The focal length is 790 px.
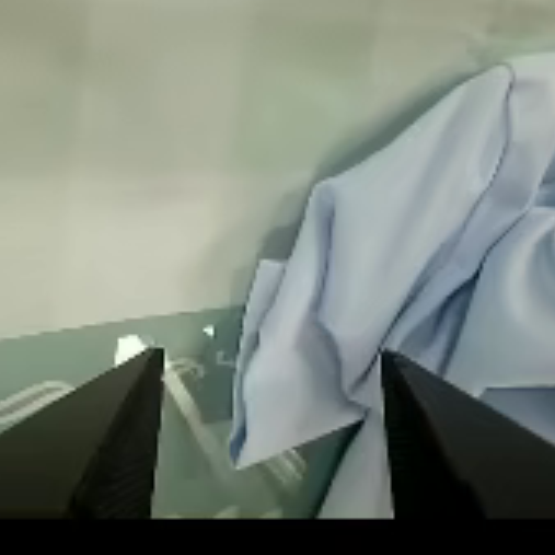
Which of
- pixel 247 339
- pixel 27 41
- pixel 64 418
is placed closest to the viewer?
pixel 64 418

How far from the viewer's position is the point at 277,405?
0.248 meters

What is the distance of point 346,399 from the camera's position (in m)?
0.268

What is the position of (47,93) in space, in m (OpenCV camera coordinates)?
(-0.049, -0.039, 0.166)

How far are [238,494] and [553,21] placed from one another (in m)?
0.181

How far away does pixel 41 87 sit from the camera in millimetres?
165

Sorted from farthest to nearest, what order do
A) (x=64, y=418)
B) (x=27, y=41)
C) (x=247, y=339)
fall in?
(x=247, y=339) > (x=27, y=41) > (x=64, y=418)

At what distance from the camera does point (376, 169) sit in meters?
0.230

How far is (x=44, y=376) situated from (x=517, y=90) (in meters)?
0.162

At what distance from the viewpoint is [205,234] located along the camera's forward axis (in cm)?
20.6

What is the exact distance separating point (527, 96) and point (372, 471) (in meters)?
0.143

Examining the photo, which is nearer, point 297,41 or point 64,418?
point 64,418

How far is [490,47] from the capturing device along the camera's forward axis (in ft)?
0.766

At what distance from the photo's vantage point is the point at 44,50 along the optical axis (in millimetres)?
162

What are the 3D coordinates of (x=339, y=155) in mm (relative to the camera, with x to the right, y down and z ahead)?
(17, -34, 220)

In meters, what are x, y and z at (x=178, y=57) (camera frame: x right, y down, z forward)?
(-0.022, -0.050, 0.179)

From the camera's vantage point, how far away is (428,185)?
0.239m

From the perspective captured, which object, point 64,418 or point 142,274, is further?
point 142,274

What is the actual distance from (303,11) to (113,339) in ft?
0.314

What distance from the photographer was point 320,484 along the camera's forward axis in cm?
28.4

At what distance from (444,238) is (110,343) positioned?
11.2 centimetres

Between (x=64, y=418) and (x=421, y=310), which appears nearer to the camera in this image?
(x=64, y=418)

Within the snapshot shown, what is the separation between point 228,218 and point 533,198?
0.118 meters
